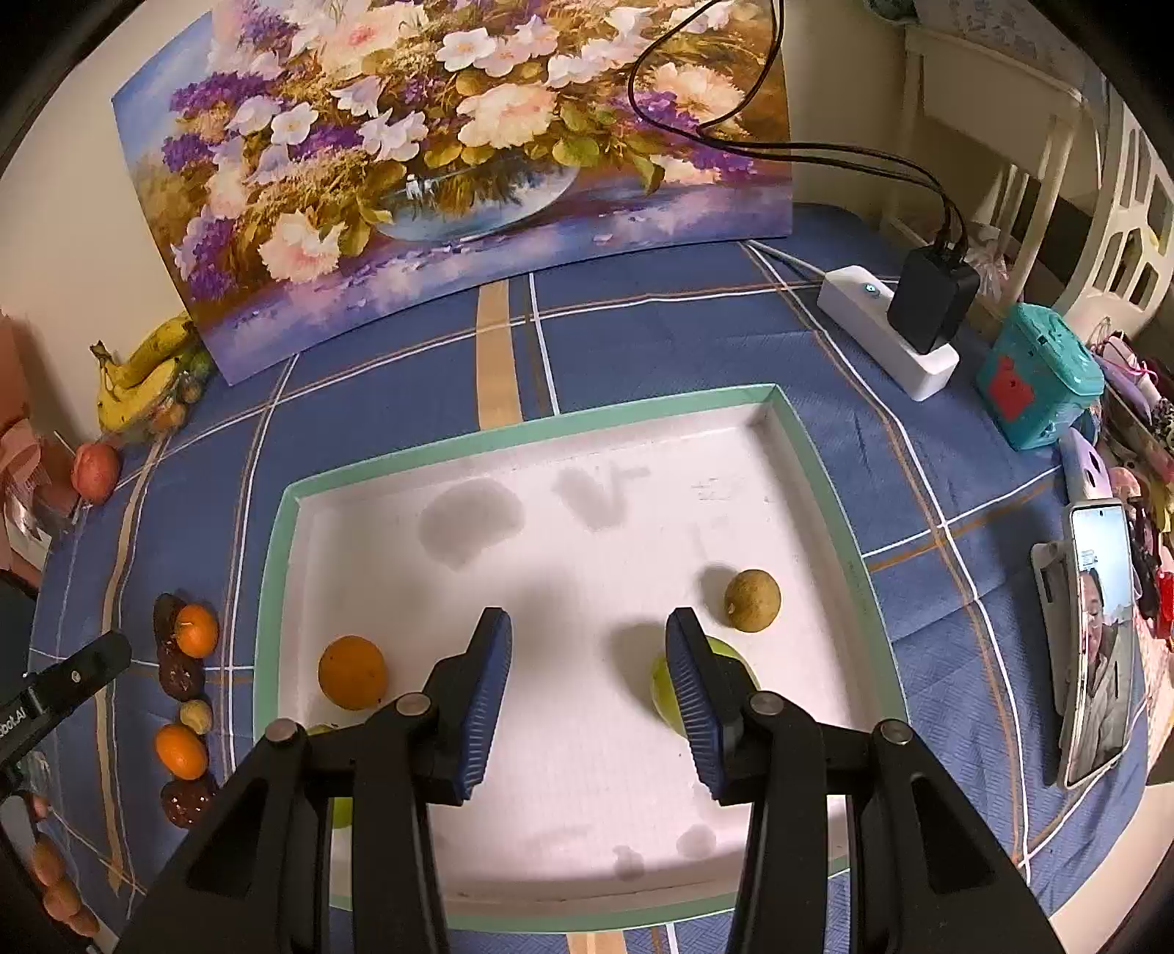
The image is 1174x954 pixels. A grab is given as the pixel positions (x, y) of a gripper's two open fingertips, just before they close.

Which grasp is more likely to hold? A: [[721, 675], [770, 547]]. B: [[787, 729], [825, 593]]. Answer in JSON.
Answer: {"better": "A", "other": "misses"}

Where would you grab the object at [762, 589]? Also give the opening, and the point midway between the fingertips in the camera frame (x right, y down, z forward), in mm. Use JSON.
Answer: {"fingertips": [[707, 576], [788, 638]], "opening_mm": 47, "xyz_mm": [73, 46, 188]}

